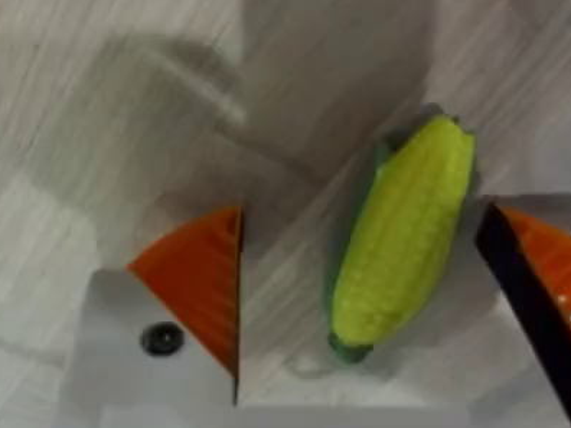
- Depth of the vegetable seen at (401, 238) from the viewer, in cm?
- Around 17.0 cm.
- Find the distance between the vegetable seen at (401, 238) and the surface at (463, 107). Give it in cm.
- Around 4.8 cm.
- How far apart, point to point, are the surface at (5, 225) and the surface at (143, 75), in cm?
- Around 7.1 cm.
